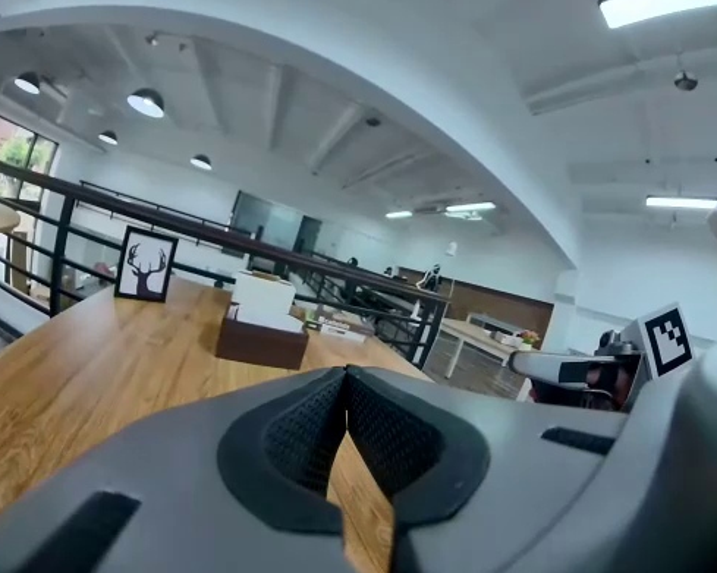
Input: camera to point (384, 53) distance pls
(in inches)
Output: 41 in
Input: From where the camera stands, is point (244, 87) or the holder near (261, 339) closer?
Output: The holder near (261, 339)
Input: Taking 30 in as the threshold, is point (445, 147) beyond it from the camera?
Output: Yes
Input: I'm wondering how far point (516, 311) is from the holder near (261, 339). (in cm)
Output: 536 cm
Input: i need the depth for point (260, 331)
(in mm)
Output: 465 mm
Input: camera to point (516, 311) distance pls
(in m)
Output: 4.38 m
